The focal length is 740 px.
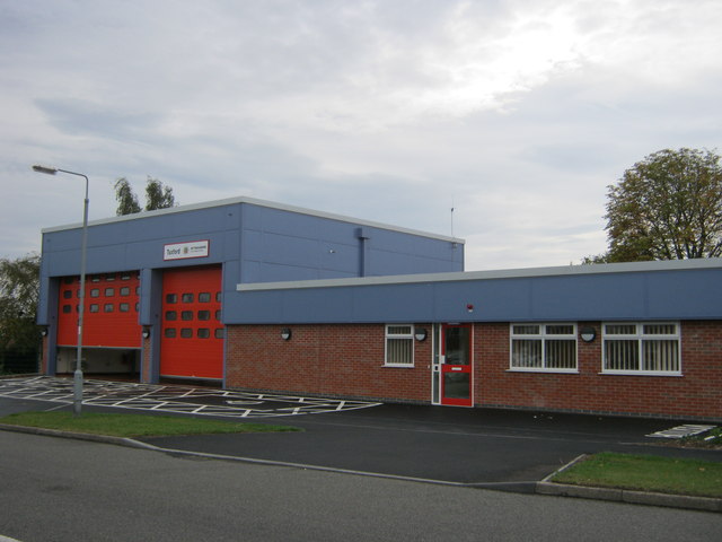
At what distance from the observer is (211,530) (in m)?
7.05

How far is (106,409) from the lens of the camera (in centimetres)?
2030

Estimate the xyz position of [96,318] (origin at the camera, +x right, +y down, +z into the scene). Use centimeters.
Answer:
(-1209, 219, 3372)

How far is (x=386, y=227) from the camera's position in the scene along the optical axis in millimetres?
34188

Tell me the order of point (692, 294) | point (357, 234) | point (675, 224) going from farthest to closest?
1. point (675, 224)
2. point (357, 234)
3. point (692, 294)

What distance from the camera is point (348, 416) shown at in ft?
61.1

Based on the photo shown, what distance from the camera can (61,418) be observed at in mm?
16859

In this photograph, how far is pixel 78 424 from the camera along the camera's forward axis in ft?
51.9

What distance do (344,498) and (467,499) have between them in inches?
57.2

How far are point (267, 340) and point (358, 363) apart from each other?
4.26 meters

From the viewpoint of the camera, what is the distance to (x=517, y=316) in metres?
19.8

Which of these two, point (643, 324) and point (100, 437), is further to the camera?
point (643, 324)

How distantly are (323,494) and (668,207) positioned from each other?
114ft

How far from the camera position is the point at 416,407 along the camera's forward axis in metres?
21.0

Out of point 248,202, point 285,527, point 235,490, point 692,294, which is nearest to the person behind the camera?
point 285,527

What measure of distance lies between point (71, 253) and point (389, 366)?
1941 centimetres

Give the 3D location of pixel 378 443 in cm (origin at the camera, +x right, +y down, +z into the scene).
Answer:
(32, 318, 1364)

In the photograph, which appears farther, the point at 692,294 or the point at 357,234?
the point at 357,234

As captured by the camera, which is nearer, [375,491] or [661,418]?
[375,491]

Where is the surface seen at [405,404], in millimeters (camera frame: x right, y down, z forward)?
(1304, 3911, 21578)

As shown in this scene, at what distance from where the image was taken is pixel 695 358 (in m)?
17.1

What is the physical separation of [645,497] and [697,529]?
111 cm

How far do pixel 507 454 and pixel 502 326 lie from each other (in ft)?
27.8
